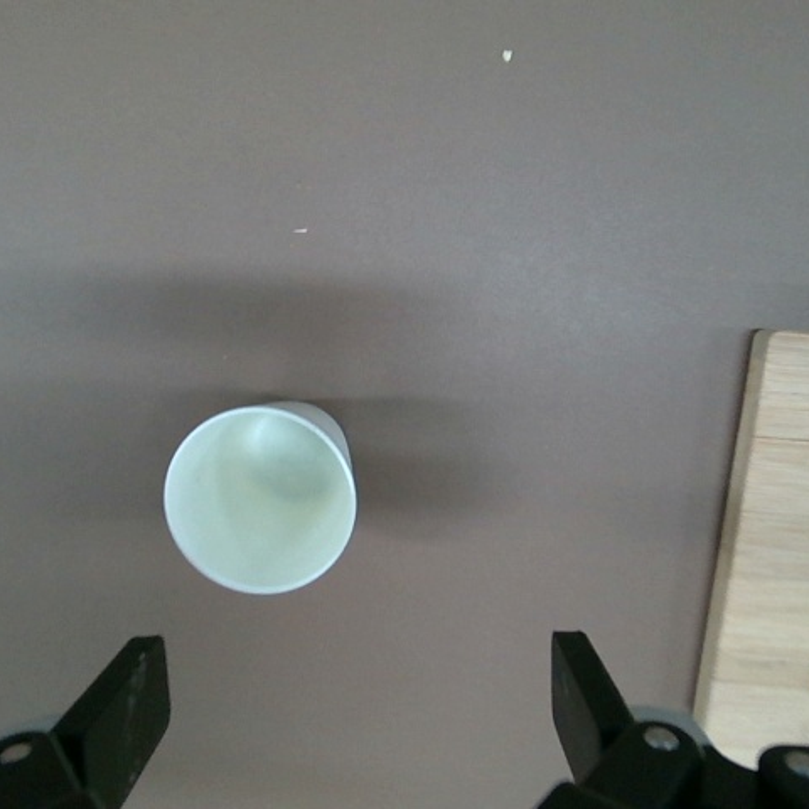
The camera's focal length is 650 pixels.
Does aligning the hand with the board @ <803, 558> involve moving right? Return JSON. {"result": true}
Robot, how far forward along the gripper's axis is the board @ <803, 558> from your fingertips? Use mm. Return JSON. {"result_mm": 158}
